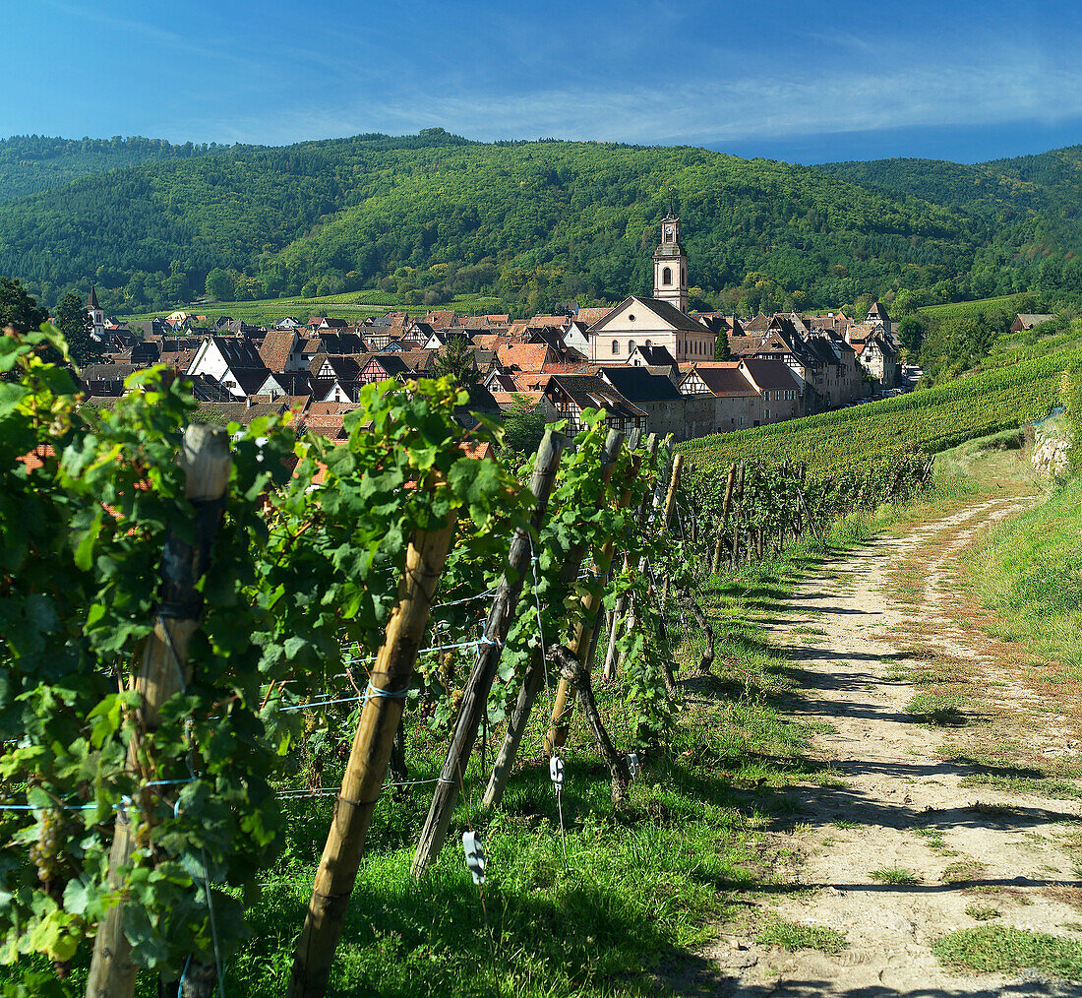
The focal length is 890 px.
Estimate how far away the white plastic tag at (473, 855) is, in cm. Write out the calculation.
Opposite edges: (470, 830), (480, 886)
True size: about 21.8 cm
Apparent size = sqrt((480 - 470)^2 + (886 - 830)^2) = 57 px
Distance = focal length * true size / apparent size = 890 * 21.8 / 57 = 340.4 cm
